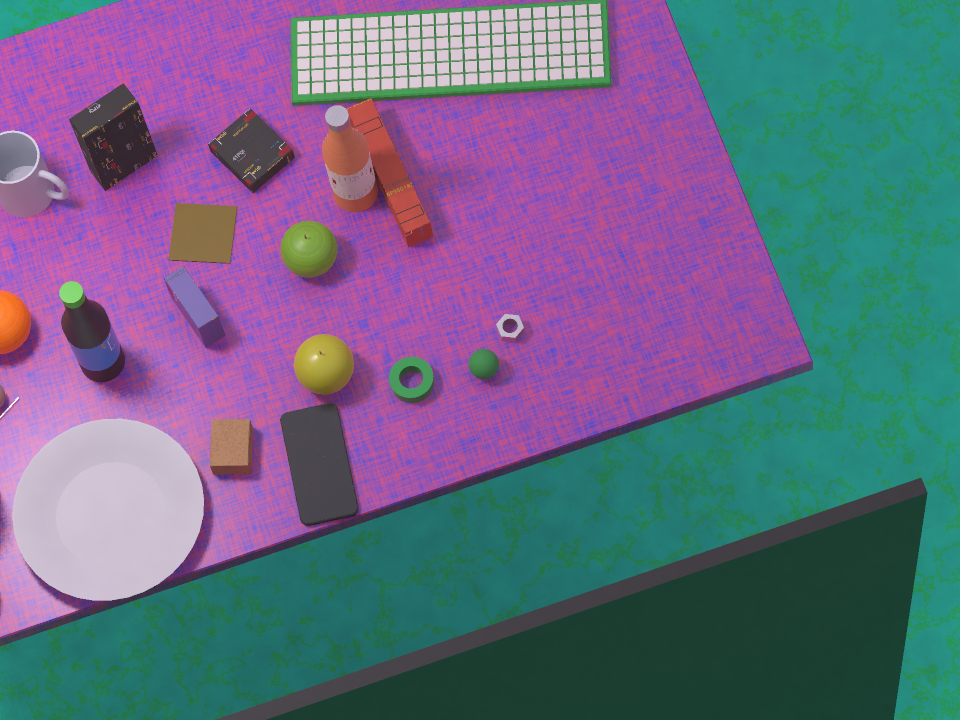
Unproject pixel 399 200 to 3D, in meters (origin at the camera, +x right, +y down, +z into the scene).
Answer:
(-0.107, -0.211, 4.509)

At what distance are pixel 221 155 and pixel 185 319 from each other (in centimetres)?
23.3

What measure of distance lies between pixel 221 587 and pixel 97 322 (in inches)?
43.54

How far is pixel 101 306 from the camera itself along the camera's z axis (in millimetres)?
4376

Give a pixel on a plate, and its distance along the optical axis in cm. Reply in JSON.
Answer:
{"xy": [108, 509], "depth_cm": 441.8}

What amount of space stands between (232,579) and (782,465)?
889mm

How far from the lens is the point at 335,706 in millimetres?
3976

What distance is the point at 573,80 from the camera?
4594 millimetres

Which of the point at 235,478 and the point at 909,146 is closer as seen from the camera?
the point at 235,478

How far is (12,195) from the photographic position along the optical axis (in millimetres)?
4526

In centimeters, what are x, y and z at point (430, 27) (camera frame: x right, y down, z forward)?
(-6.7, -45.3, 463.7)

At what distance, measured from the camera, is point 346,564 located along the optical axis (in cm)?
537.7

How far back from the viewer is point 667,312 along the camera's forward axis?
176.04 inches

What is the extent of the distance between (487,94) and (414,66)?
10.6cm

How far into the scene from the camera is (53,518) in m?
4.418

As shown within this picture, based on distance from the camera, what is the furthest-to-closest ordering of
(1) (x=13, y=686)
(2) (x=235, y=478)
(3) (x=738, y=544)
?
(1) (x=13, y=686) → (2) (x=235, y=478) → (3) (x=738, y=544)

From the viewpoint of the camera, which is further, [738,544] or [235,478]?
[235,478]

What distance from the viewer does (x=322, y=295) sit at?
4.516 meters
